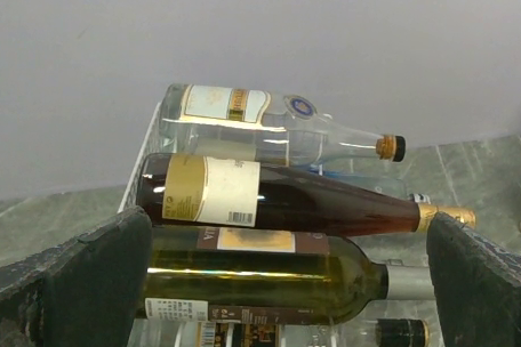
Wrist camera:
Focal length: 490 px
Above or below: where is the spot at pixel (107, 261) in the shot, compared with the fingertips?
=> below
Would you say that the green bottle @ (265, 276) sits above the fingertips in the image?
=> no
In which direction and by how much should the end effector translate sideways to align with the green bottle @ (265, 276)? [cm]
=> 2.7 cm left
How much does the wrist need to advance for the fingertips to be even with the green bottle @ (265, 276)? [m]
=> 0.087 m
